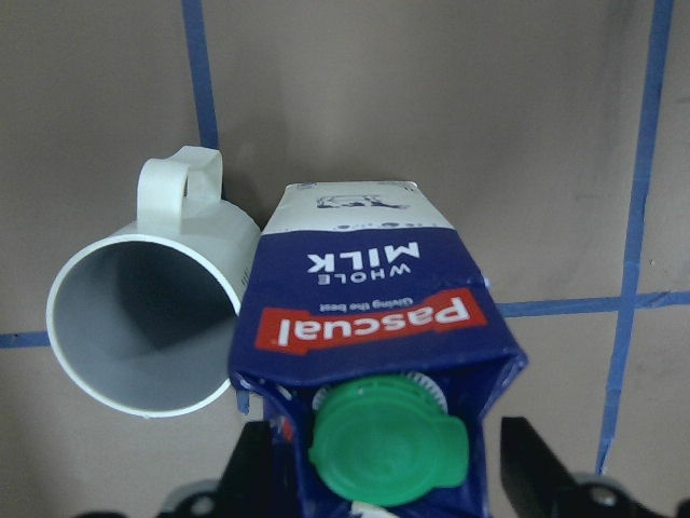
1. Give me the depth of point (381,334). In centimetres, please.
Maybe 12.6 cm.
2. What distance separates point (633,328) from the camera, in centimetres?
About 31.8 cm from the camera.
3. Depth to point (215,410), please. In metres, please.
0.335 m, roughly.
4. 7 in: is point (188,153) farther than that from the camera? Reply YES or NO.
YES.
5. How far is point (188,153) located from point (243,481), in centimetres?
Looks like 17.2 cm.
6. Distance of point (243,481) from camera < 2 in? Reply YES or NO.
NO.
